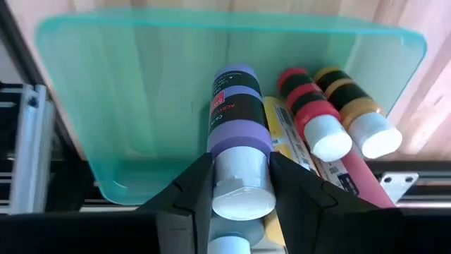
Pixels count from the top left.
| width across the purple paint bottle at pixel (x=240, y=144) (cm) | 3.1 |
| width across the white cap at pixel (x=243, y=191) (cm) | 2.3 |
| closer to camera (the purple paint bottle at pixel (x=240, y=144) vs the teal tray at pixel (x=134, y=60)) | purple paint bottle |
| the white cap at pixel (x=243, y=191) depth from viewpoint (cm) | 9.0 |
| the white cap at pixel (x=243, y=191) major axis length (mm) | 33 |
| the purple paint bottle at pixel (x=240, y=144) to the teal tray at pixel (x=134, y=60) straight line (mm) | 161 |
